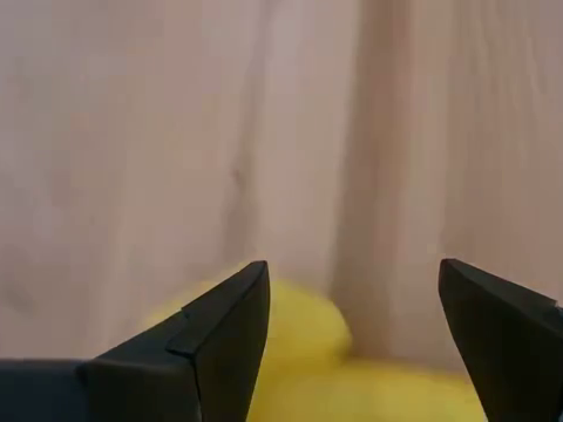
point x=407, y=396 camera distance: 6 inches.
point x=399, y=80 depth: 7 inches.
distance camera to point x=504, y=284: 3 inches.
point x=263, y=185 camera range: 7 inches.
